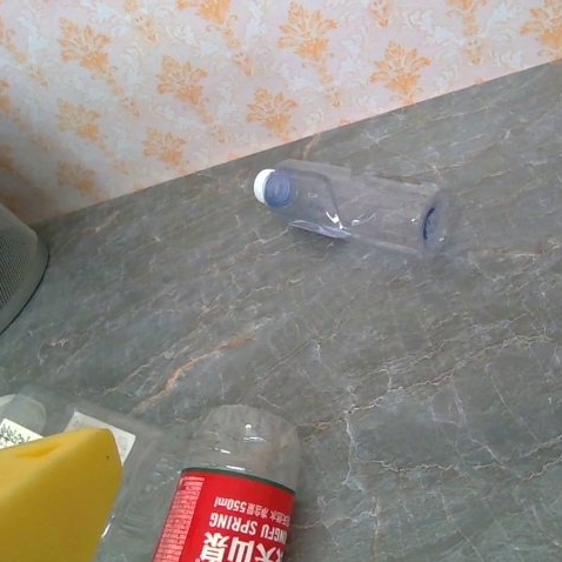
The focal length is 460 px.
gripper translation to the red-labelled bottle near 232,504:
left: 2 in, down: 5 in, forward: 3 in
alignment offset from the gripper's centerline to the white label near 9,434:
left: 9 in, down: 7 in
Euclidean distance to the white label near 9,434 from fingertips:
13 in
